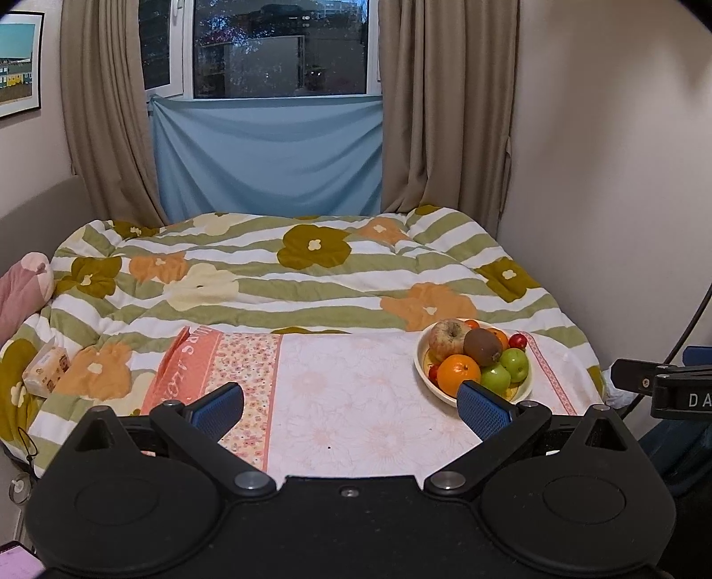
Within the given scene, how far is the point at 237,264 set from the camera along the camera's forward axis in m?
1.088

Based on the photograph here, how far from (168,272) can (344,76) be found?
1.205m

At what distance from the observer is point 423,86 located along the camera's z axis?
111.7cm

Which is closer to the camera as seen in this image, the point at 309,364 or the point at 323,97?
the point at 309,364

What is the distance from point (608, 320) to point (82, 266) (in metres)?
1.903

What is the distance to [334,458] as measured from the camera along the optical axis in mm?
382

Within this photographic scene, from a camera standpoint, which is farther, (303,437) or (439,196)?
(439,196)

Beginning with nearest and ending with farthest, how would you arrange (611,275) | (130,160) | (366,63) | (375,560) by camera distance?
(375,560) → (611,275) → (130,160) → (366,63)

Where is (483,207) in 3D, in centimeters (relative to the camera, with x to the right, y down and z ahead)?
(69.3, -52.4, 156.2)

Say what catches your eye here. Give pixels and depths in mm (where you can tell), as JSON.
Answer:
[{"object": "bowl", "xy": [525, 390], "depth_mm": 431}, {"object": "bare cloth", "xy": [356, 401], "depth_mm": 456}, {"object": "tissue pack", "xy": [47, 368]}]

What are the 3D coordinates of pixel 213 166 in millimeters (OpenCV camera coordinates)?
(-678, -709, 1448)

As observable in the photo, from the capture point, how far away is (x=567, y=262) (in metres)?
1.103

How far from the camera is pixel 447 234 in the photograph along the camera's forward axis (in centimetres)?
127.6

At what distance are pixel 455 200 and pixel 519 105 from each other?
0.600 m

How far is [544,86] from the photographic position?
3.229ft

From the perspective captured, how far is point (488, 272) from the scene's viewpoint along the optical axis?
112.1cm

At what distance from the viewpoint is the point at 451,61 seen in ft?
3.511

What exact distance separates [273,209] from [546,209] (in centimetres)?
130.4
